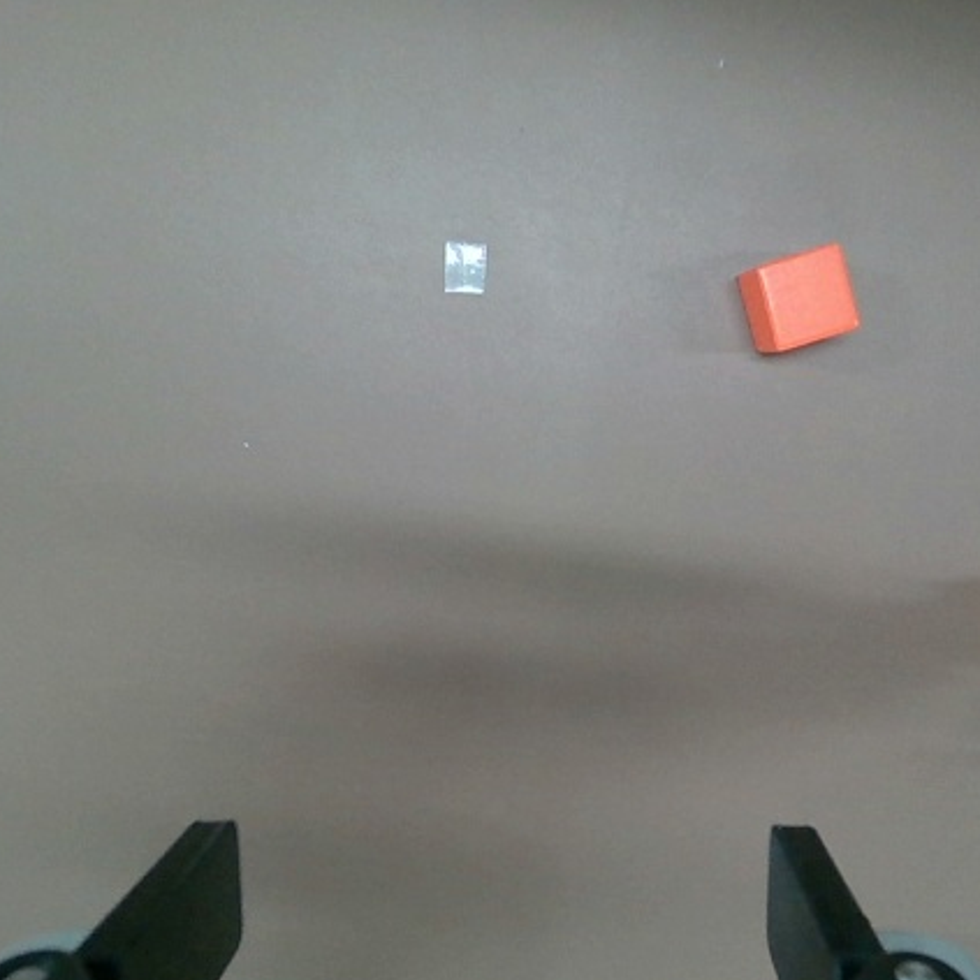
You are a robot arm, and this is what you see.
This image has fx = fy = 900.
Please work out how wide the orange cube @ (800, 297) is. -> Best guess: 0.058m.
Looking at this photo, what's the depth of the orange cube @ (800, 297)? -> 0.508m.
